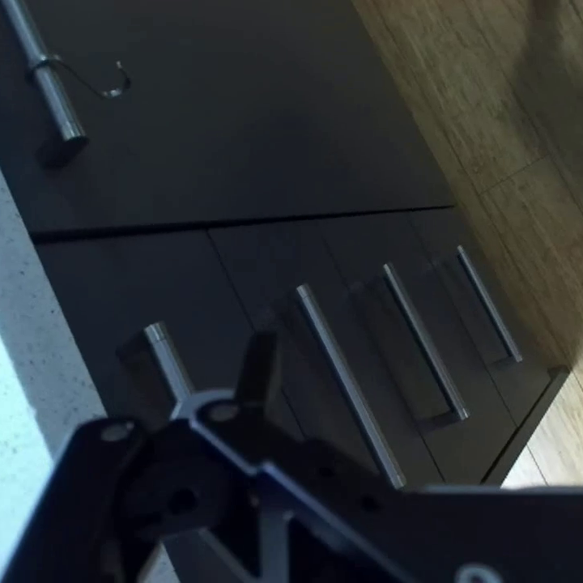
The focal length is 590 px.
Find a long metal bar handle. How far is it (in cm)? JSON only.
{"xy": [423, 338], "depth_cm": 60.3}
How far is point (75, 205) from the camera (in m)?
0.369
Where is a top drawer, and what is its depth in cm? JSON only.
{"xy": [258, 128], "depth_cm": 58.9}
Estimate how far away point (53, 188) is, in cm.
36.1
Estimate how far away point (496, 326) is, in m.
0.805
